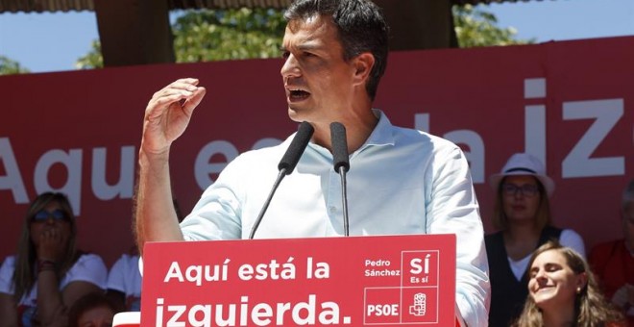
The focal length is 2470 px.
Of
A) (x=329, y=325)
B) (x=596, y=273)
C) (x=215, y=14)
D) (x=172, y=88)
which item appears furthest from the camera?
(x=215, y=14)

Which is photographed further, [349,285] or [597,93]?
[597,93]

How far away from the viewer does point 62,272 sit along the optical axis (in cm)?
1443

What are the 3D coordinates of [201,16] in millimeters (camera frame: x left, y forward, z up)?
(1660, 35406, 2101)

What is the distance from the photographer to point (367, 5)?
260 inches

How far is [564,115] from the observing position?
15.0m

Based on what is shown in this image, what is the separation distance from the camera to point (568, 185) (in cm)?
1488

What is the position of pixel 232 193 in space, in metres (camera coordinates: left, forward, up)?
(0.22, 6.54, -0.08)

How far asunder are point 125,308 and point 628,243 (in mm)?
2852

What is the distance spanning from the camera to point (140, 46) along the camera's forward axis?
1709 cm

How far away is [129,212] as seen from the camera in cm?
1605

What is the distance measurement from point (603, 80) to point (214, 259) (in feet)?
33.7

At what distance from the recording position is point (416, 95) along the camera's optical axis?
613 inches

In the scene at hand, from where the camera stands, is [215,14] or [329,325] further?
[215,14]

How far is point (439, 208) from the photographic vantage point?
6066 millimetres

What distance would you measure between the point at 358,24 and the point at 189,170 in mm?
9613

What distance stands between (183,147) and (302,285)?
11337mm

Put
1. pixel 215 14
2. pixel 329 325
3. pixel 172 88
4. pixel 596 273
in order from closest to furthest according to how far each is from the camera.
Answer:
1. pixel 329 325
2. pixel 172 88
3. pixel 596 273
4. pixel 215 14

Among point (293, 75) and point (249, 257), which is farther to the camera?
point (293, 75)

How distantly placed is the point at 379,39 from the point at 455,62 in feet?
29.2

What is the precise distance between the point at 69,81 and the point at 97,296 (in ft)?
11.2

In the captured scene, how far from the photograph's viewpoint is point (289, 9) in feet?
21.6

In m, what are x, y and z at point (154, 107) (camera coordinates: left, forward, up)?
(0.39, 5.87, 0.13)
